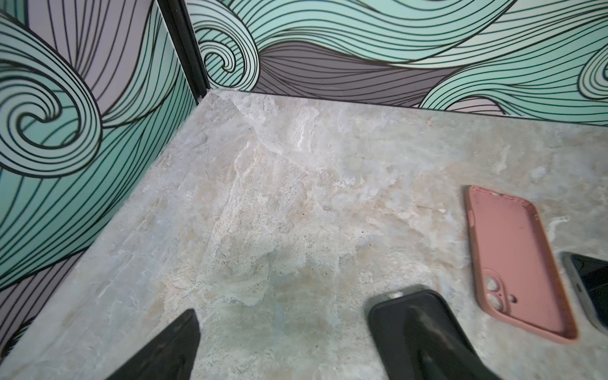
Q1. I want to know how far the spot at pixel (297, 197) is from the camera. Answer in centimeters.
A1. 27.4 cm

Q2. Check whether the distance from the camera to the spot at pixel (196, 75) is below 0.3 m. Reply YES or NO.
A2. NO

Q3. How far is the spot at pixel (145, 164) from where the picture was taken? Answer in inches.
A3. 14.1 in

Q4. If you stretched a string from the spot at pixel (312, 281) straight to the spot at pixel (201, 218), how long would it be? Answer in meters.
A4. 0.147 m

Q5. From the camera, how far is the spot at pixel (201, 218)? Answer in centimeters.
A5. 25.5 cm

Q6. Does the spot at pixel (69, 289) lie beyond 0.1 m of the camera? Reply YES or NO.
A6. YES

